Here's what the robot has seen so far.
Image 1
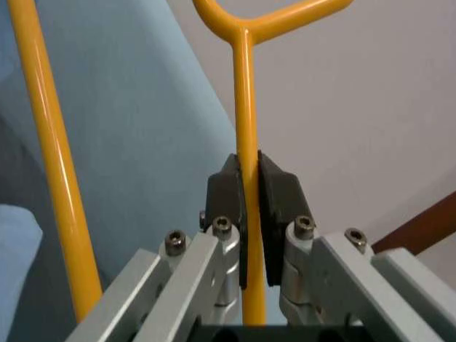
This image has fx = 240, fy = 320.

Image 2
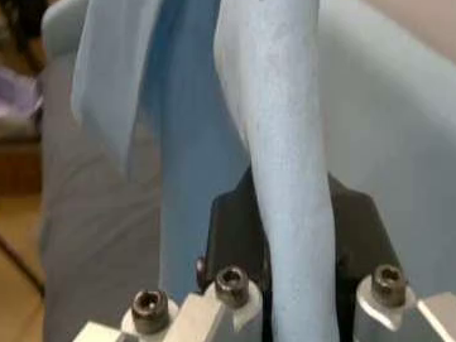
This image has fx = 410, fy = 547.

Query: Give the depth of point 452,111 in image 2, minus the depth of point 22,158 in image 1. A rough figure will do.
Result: 0.15 meters
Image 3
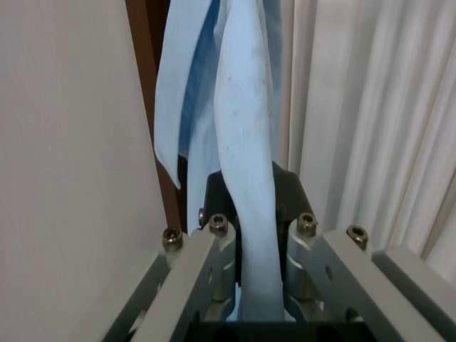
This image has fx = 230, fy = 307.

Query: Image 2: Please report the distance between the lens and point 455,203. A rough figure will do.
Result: 0.59 meters
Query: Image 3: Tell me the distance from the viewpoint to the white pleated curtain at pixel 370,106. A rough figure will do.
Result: 0.46 meters
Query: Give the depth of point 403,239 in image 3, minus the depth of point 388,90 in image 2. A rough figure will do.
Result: -0.24 meters
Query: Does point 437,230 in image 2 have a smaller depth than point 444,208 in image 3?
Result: nope
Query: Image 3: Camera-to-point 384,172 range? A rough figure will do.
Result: 0.47 meters
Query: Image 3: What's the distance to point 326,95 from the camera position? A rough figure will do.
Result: 0.52 meters
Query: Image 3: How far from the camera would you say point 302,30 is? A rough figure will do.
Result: 0.53 meters
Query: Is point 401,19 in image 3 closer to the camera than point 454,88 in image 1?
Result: yep
